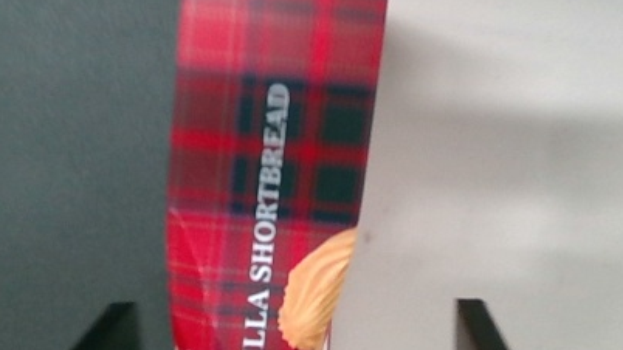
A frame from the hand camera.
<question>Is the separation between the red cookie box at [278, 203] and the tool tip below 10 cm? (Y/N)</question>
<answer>Y</answer>
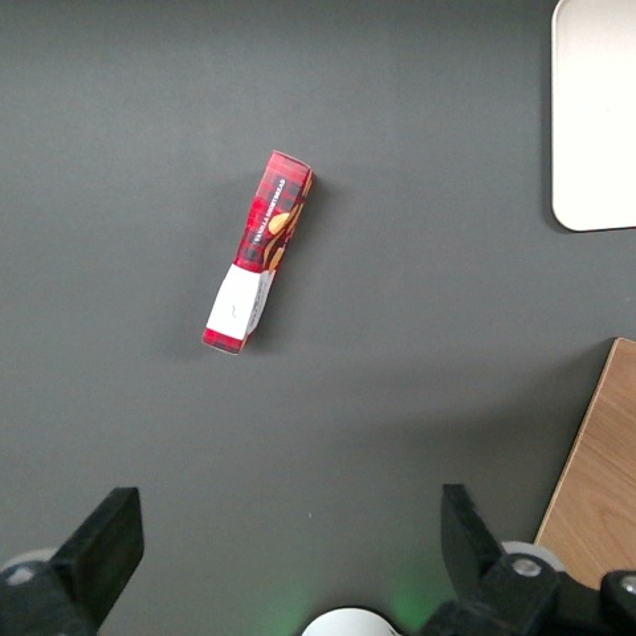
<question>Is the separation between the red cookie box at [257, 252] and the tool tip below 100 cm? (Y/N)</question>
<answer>Y</answer>
